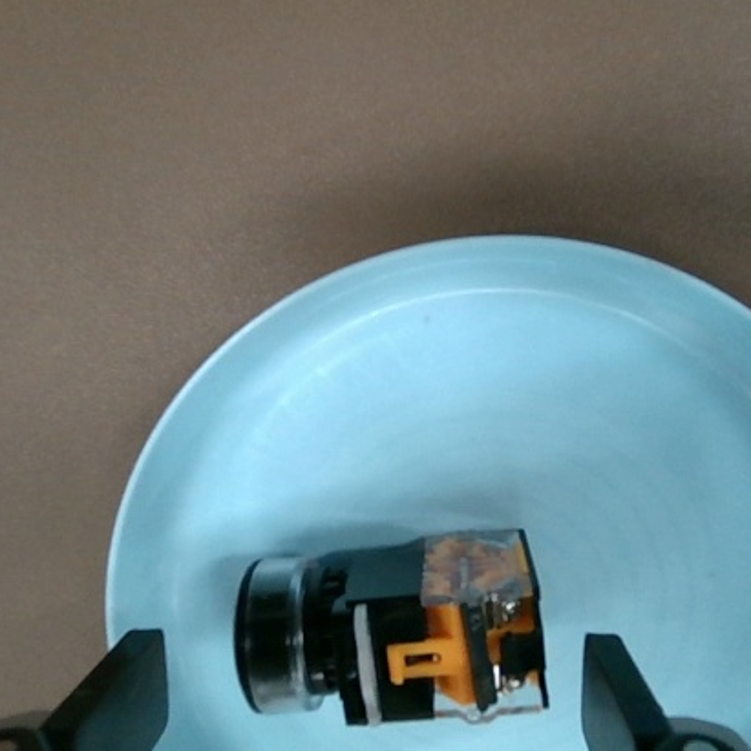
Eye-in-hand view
Prompt: The blue plate at column 561, row 379 won't move. To reach it, does the switch at column 413, row 625 go up or down in the image?
Response: up

Prompt: Relative to the blue plate at column 561, row 379, is the switch at column 413, row 625 on the left or the right in the image?
Response: left

Prompt: Is 20mm forward too far, in the sense that the gripper's fingertips would go past the blue plate at column 561, row 379?
Response: yes

